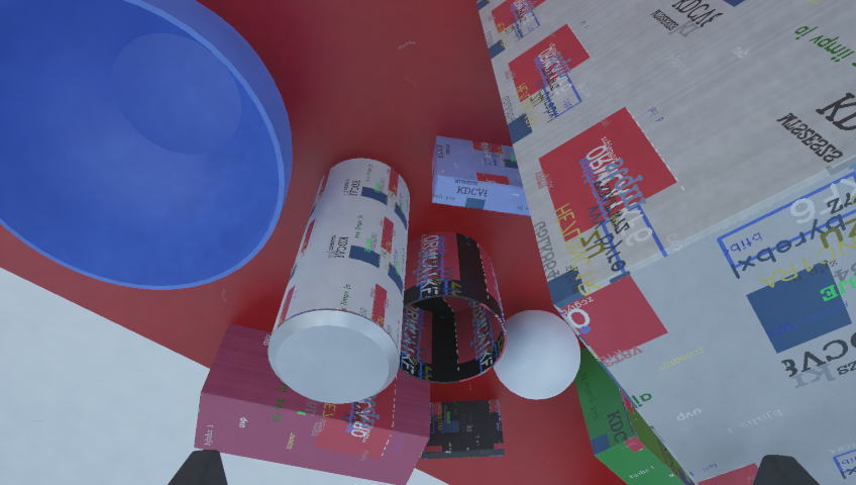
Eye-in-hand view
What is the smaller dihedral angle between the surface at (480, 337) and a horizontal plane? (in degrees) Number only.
88
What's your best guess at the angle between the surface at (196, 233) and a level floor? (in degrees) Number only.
70
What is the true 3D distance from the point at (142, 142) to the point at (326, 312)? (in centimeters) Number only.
17.4
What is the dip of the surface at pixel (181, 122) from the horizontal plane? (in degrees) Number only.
0
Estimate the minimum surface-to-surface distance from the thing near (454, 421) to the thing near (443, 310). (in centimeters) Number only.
9.3
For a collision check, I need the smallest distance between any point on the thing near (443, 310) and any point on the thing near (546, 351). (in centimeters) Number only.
1.3
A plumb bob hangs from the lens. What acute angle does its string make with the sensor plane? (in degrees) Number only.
55
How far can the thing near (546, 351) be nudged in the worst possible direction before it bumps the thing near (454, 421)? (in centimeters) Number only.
5.2
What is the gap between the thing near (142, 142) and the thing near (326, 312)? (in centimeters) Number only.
1.5
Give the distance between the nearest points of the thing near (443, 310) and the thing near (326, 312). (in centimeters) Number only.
1.3
